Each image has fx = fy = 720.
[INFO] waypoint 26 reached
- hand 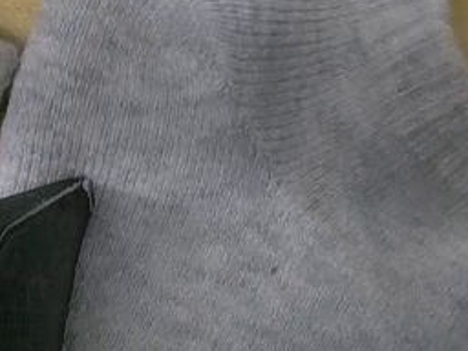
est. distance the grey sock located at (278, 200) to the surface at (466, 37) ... 3.6 centimetres.
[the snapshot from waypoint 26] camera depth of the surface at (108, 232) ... 10.1 centimetres.
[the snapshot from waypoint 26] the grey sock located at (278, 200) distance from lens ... 10.1 centimetres.
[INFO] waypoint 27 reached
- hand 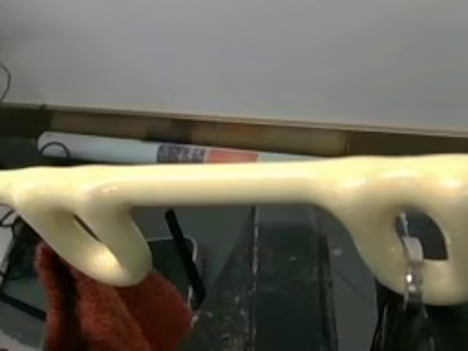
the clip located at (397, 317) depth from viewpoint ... 7.4 centimetres.
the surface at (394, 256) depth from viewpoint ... 7.1 centimetres.
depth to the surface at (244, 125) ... 120.1 centimetres.
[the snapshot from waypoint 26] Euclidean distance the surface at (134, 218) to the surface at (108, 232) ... 0.4 centimetres.
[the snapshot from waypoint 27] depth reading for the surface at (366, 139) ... 116.2 centimetres.
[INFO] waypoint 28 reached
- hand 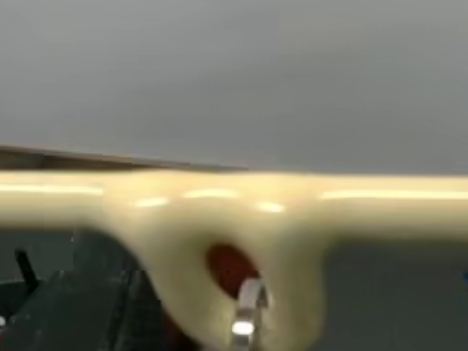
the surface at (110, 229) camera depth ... 6.9 centimetres.
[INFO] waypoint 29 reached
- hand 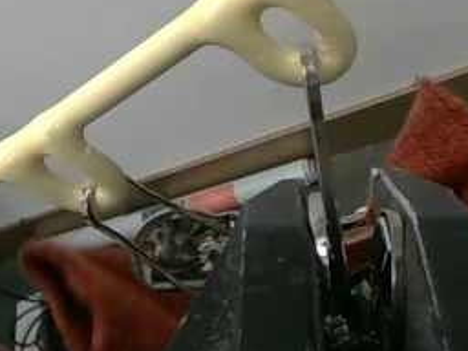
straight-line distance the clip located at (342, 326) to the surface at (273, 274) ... 1.8 centimetres.
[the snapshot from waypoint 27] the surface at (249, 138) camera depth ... 122.0 centimetres.
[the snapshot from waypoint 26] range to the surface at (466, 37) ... 10.0 centimetres.
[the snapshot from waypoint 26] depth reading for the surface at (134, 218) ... 10.0 centimetres.
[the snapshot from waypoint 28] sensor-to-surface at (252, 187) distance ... 6.4 centimetres.
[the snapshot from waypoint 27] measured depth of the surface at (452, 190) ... 6.4 centimetres.
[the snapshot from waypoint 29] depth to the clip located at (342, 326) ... 8.7 centimetres.
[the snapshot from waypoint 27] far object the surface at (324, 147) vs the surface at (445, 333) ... The surface at (324, 147).
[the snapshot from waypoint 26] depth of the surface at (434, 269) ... 9.9 centimetres.
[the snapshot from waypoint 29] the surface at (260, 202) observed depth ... 8.7 centimetres.
